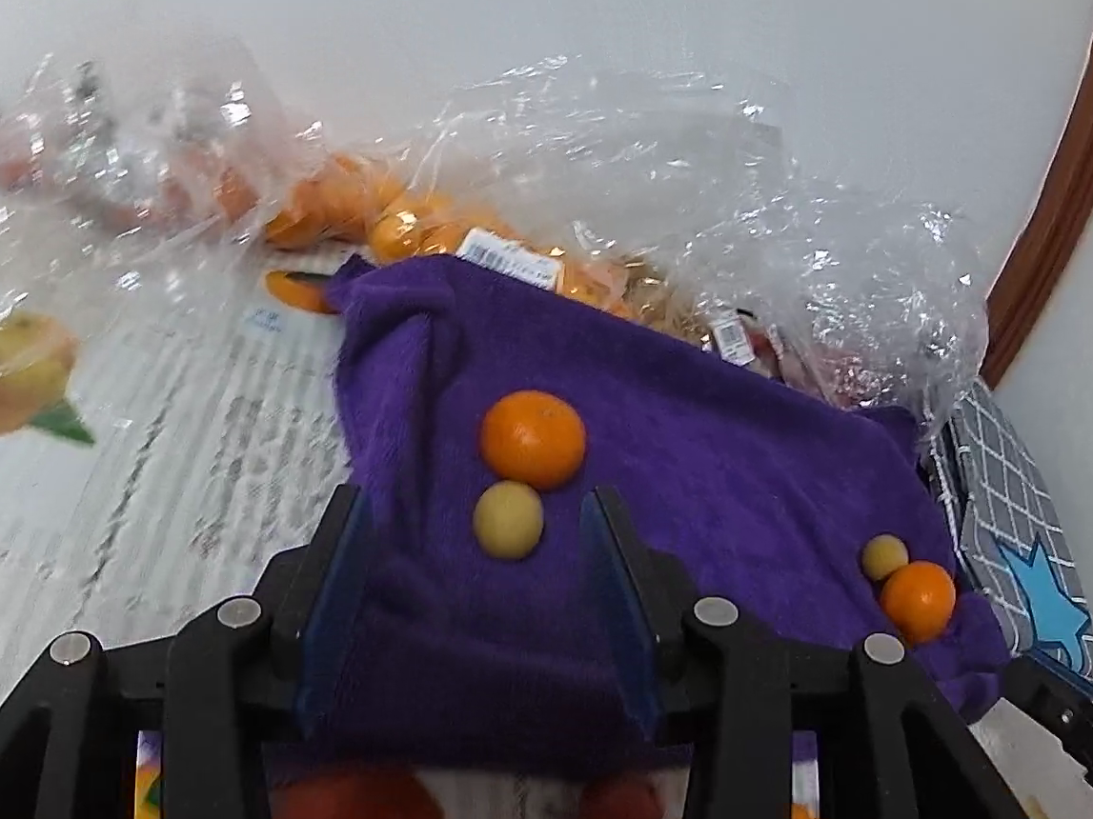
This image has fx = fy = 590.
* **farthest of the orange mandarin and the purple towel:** The purple towel.
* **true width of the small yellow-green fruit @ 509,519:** 2.4 cm.
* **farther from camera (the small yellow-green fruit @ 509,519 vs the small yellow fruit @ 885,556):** The small yellow fruit.
